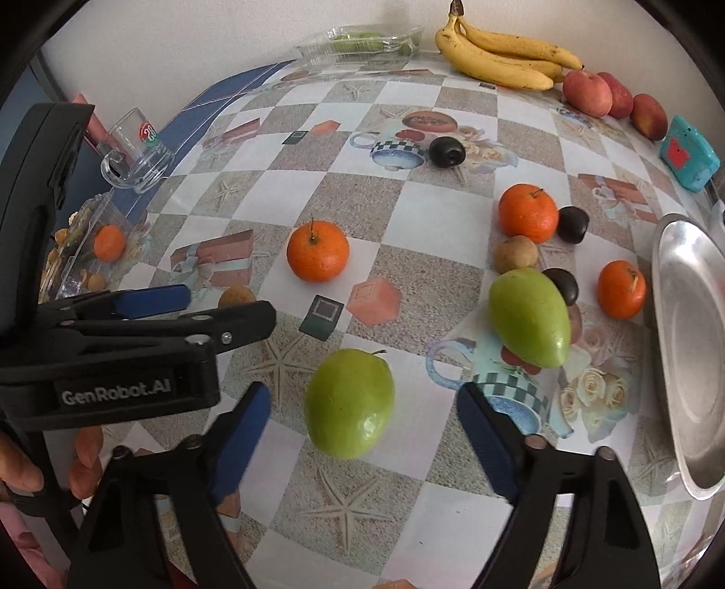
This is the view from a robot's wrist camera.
Q1. If the green pear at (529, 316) had to be moved to sit on the centre marker, should it go left or right?
A1. left

Q2. If the image were wrongly displayed as its mirror image, which way would one look from the green pear to find the green apple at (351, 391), right or left?
A2. right

